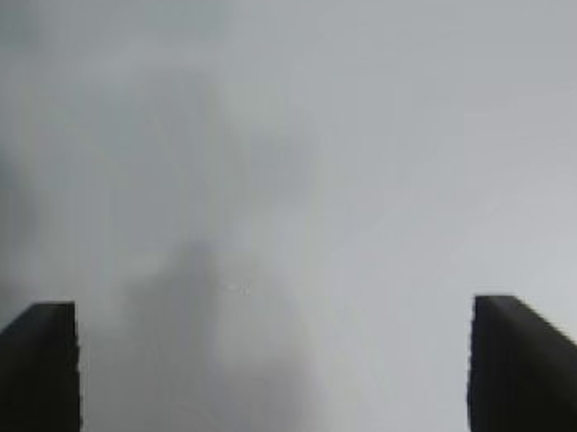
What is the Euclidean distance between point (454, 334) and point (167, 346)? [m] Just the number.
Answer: 0.092
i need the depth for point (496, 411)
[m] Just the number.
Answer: 0.112
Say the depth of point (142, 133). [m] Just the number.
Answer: 0.283
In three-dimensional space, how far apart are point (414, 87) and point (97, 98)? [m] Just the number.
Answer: 0.107
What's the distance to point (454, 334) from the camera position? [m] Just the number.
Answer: 0.279
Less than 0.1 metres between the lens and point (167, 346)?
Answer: no
